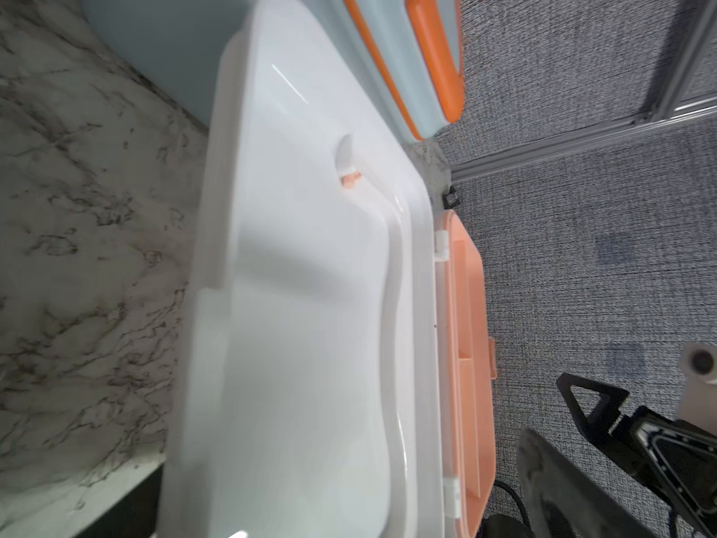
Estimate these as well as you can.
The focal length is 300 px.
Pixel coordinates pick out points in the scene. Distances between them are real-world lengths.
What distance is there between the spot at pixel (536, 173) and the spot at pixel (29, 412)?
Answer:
96.6 centimetres
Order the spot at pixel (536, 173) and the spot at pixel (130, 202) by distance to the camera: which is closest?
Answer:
the spot at pixel (130, 202)
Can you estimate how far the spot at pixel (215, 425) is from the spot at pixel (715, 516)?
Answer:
35.0 centimetres
